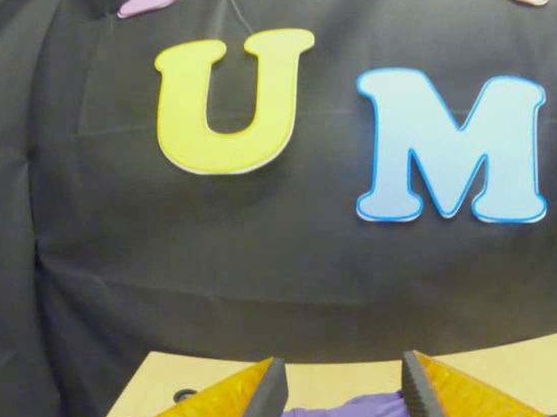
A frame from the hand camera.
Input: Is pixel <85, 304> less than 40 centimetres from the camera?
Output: Nope.
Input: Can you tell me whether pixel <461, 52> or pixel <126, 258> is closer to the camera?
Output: Pixel <461, 52>.
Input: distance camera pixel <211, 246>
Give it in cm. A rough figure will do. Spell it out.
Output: Sixty-seven centimetres.
